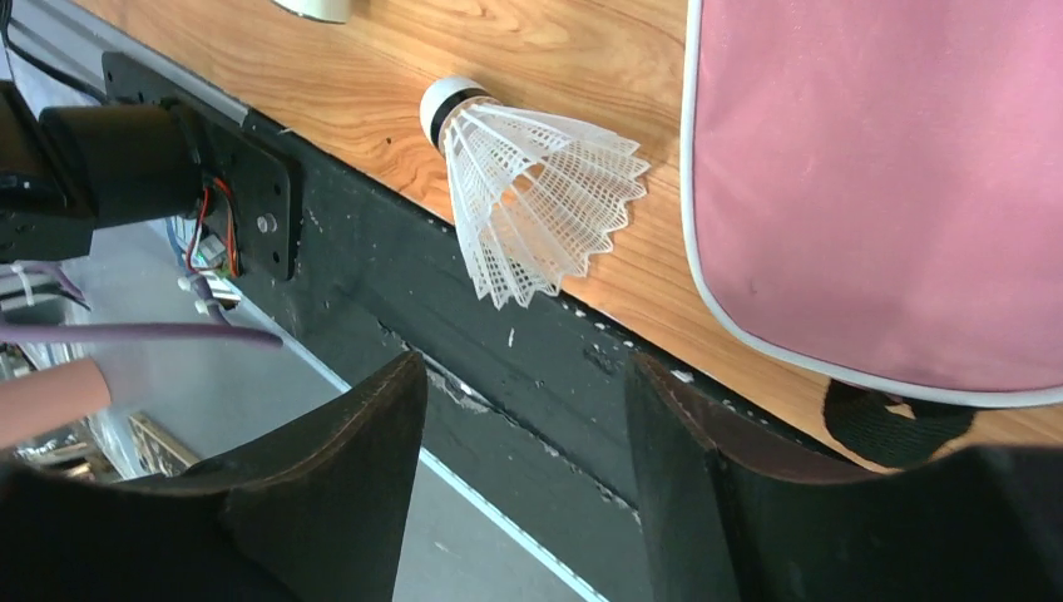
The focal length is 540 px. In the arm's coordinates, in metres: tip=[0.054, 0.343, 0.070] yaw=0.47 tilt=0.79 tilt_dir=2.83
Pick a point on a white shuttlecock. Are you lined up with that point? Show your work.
White shuttlecock: pixel (544, 169)
Where the gripper would land, going straight down: (602, 304)
Offset right in the picture ≈ -0.012 m
Offset up in the picture ≈ 0.047 m
Picture right, in the arm's axes = (cos(yaw), sin(yaw)) = (cos(0.47), sin(0.47)) = (0.892, 0.453)
Picture up, in the arm's axes = (-sin(yaw), cos(yaw)) = (-0.453, 0.892)
Move = offset right × picture right + offset up × picture up = -0.012 × (0.892, 0.453) + 0.047 × (-0.453, 0.892) = (-0.032, 0.036) m
Target = tip + move = (0.054, 0.343) + (-0.032, 0.036) = (0.022, 0.379) m
Length of the move = √((-0.032)² + 0.036²) = 0.048 m
Lined up (within 0.02 m)? 0.048 ≥ 0.02, so no
